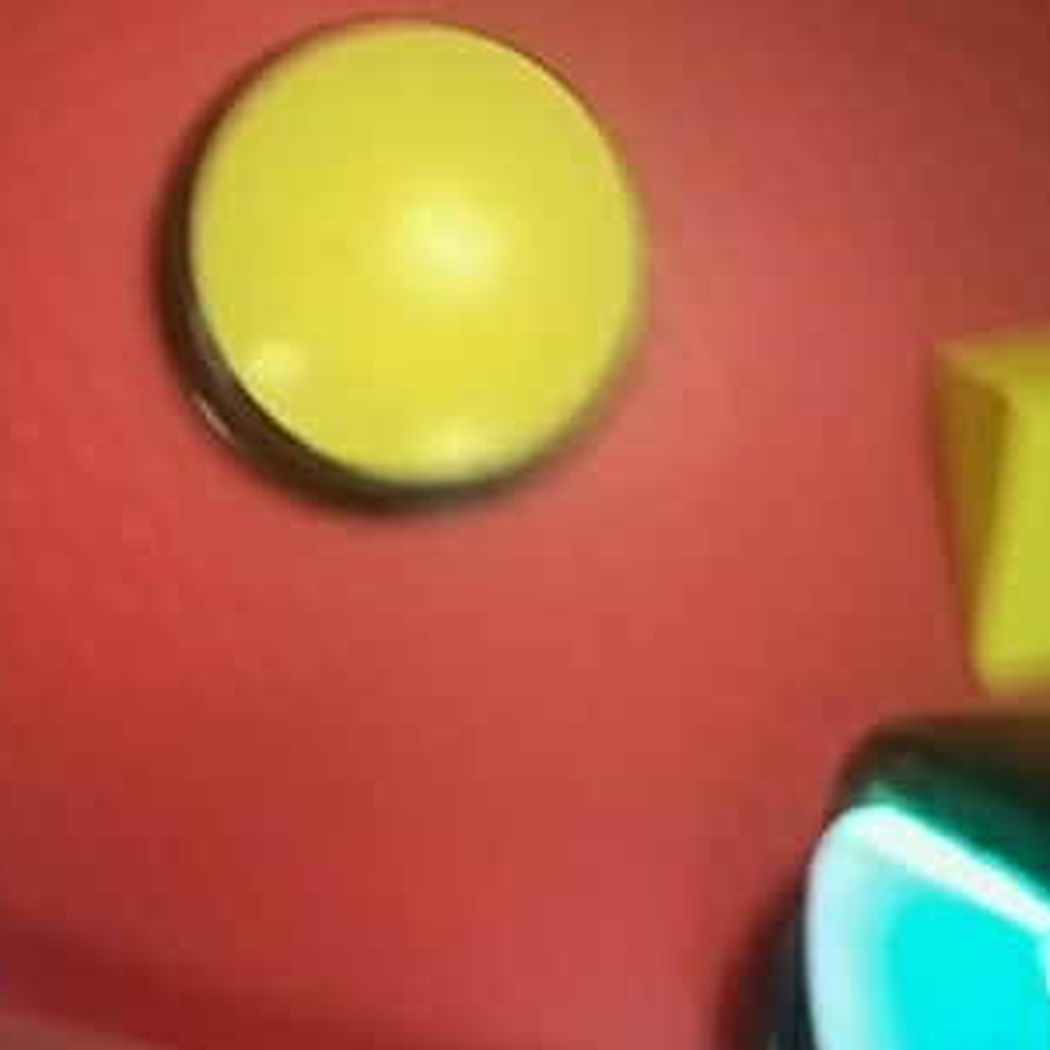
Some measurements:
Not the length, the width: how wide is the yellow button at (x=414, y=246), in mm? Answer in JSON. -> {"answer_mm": 75}
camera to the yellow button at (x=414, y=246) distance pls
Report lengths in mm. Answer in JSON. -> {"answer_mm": 181}
